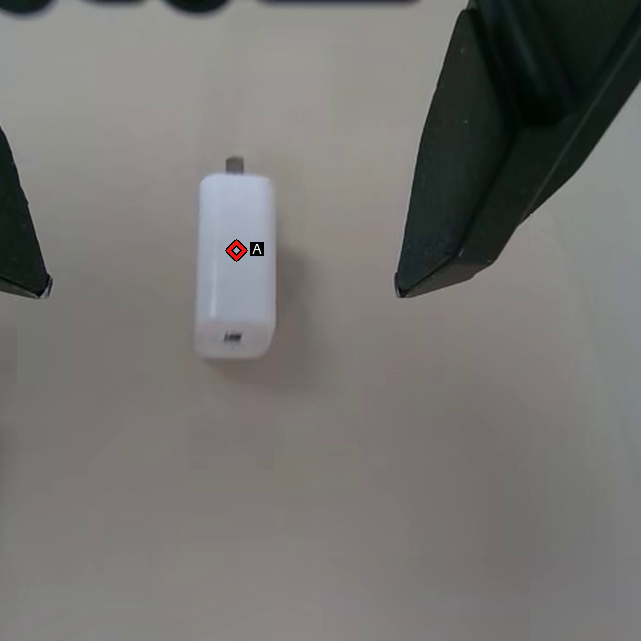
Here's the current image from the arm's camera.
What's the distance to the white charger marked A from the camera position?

The camera is 15.6 cm from the white charger marked A.

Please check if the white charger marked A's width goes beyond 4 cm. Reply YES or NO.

NO

